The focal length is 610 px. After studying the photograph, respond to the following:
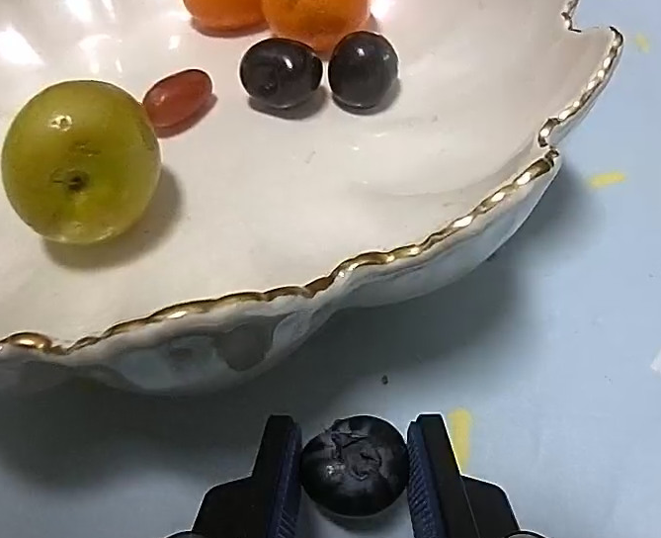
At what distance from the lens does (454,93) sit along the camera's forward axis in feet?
0.68

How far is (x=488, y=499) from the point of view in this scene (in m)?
0.09

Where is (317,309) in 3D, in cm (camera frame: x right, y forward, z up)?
(-0.2, 9.9, -0.7)

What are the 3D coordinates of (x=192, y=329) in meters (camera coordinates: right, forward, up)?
(-0.019, 0.083, -0.008)

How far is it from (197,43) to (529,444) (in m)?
0.21

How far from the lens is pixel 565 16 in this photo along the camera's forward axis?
0.17m

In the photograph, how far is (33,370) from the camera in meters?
0.10

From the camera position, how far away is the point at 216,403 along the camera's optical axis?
152 mm

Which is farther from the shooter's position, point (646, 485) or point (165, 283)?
point (165, 283)

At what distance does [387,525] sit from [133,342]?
0.08 metres

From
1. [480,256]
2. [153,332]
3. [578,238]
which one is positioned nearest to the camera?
[153,332]

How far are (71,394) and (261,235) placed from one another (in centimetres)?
7.2

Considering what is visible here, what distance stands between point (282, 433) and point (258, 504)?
0.03 metres

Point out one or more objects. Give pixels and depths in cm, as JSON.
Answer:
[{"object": "blueberry", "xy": [355, 466], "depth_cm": 11.9}]

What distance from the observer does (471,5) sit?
213 millimetres

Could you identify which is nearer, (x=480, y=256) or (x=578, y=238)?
(x=480, y=256)

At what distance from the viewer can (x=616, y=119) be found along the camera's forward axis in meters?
0.22

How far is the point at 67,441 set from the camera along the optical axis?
14.6cm
